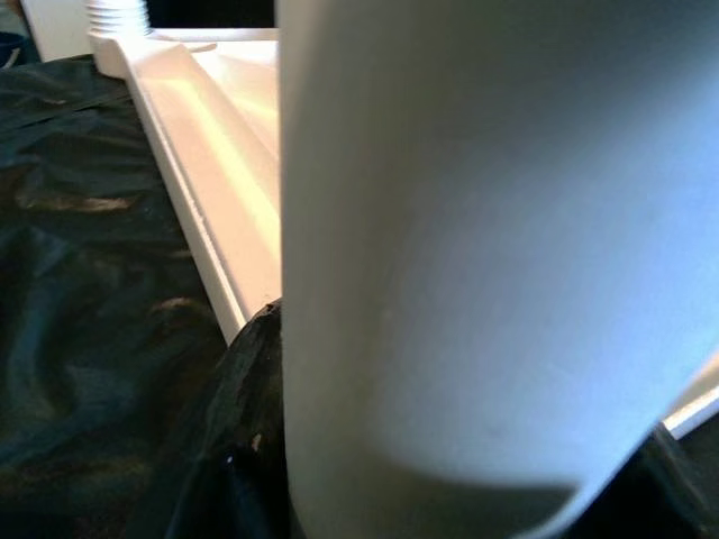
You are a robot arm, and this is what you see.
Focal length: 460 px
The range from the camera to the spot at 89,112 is 32.2 cm.
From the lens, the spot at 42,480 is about 12.5 cm away.
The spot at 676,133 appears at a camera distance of 4.3 cm.
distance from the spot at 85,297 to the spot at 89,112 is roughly 20.2 cm
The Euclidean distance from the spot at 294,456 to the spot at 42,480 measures 10.6 cm.
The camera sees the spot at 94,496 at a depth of 12.3 cm.
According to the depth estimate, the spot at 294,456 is 6.2 cm from the camera.
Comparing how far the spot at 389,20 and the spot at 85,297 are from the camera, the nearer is the spot at 389,20.
